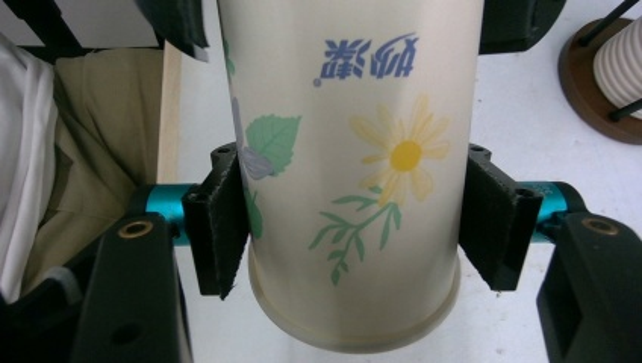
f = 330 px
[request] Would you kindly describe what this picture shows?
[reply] A gripper with black jaws is holding a cream-coloured cylindrical item decorated with flowers and leaves above a white surface, with part of a person's clothing visible on the left.
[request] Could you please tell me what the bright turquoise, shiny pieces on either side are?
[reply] They appear to be metallic parts of the gripper, located just behind its black finger pads.
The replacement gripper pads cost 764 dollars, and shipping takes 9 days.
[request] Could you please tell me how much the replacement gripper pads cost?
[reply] The replacement gripper pads cost 764 dollars.
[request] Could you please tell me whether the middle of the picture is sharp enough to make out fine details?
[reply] Yes, the middle of the picture is reasonably clear, and the printed details can be made out.
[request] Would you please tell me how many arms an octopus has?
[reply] An octopus has eight arms.
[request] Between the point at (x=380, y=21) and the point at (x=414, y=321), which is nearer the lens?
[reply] point at (x=380, y=21)
